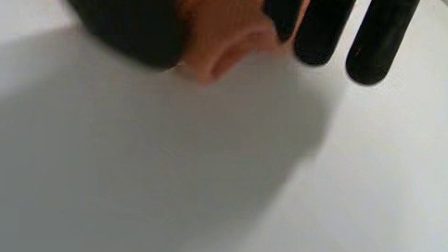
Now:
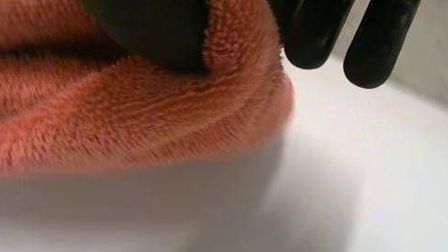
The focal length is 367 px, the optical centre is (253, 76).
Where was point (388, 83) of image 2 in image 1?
out of view
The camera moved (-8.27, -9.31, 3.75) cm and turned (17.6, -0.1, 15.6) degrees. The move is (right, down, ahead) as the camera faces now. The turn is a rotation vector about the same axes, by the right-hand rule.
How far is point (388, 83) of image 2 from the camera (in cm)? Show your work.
Match in image 1: out of view, so can't triangulate
Estimated depth ≈ 55.9 cm
